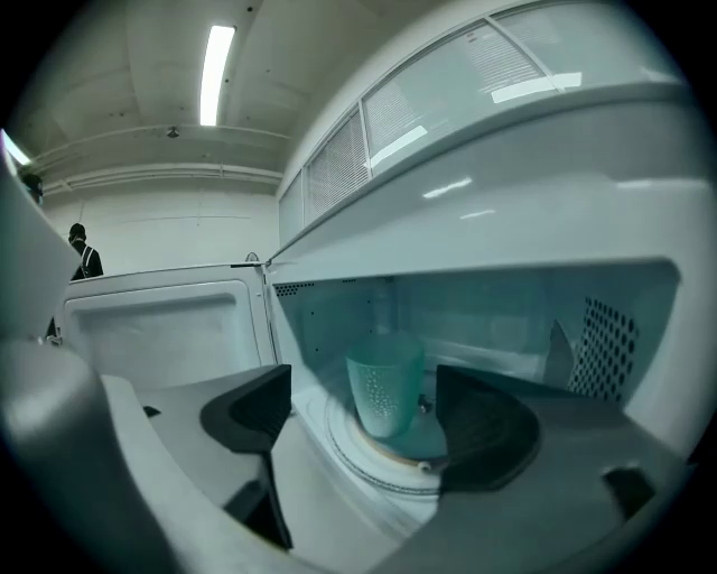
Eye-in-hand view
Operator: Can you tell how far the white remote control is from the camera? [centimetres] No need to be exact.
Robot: White remote control not visible.
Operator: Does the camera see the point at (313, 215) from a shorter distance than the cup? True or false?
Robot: False.
